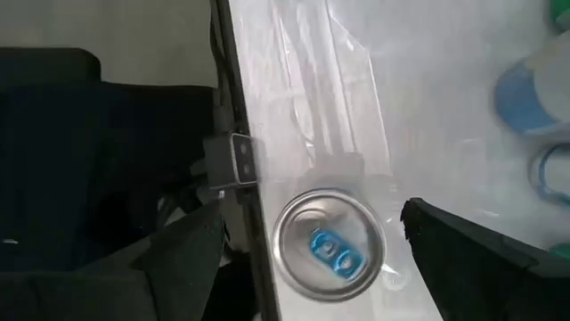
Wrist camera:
### After rotating the image 180 degrees, would the dark frame rail at x=232, y=80 be shown lower than the lone blue-tabbed can at x=329, y=244?
Options: yes | no
yes

### If the lone blue-tabbed can at x=329, y=244 were moved halfway toward the dark frame rail at x=232, y=80, would it then be right of the dark frame rail at x=232, y=80 in the camera's view?
Options: no | yes
yes

### Sliding the lone blue-tabbed can at x=329, y=244 straight sideways in the image until it meets the dark frame rail at x=232, y=80, which direction would it travel: right or left?
Options: right | left
left

### Turn the image upside down: which of the lone blue-tabbed can at x=329, y=244 or the dark frame rail at x=232, y=80 would now appear lower?
Options: the lone blue-tabbed can | the dark frame rail
the dark frame rail

